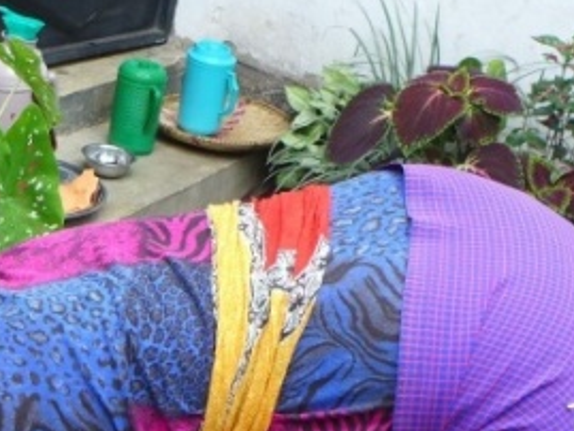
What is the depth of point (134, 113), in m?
5.113
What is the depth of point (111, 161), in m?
4.984
